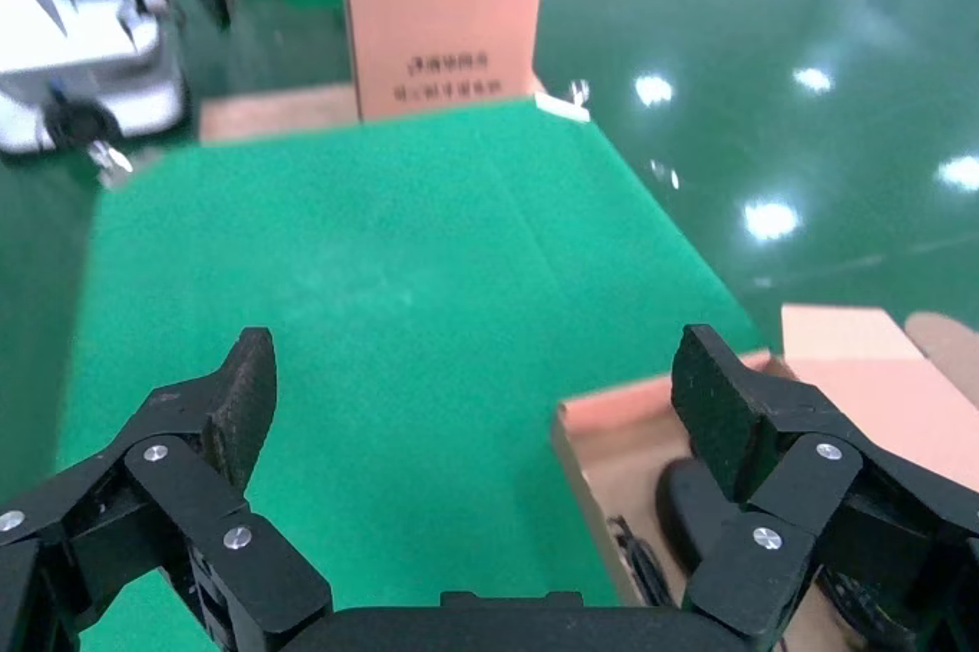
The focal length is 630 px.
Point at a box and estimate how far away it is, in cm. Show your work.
Pixel: (440, 17)
Edge pixels: (351, 42), (533, 42)
Apparent span = 533 - 351 = 182 px
Real span ≈ 39.9 cm
Distance from the camera = focal length · real span / apparent span = 630 · 39.9 / 182 = 138.1 cm
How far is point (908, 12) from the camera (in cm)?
254.7
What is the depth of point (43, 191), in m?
1.898
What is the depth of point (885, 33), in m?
2.408
